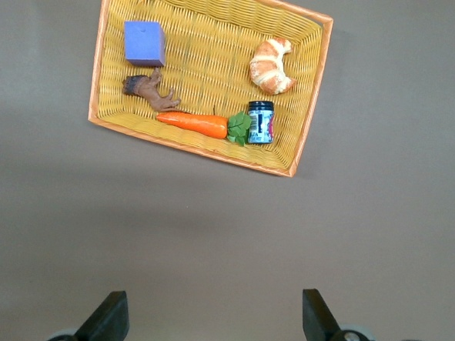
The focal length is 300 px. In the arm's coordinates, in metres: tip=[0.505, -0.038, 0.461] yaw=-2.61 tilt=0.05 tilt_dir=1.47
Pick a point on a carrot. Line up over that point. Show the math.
Carrot: at (212, 126)
Going straight down, the gripper lands at: (235, 180)
Offset right in the picture ≈ -0.041 m
Offset up in the picture ≈ 0.108 m
Picture right, in the arm's axes = (cos(yaw), sin(yaw)) = (cos(-2.61), sin(-2.61)) = (-0.862, -0.507)
Picture up, in the arm's axes = (-sin(yaw), cos(yaw)) = (0.507, -0.862)
Move = offset right × picture right + offset up × picture up = -0.041 × (-0.862, -0.507) + 0.108 × (0.507, -0.862) = (0.090, -0.072) m
Target = tip + move = (0.505, -0.038) + (0.090, -0.072) = (0.595, -0.110) m
Length of the move = √(0.090² + (-0.072)²) = 0.115 m
Lined up to begin with (within 0.02 m)? 0.115 ≥ 0.02, so no
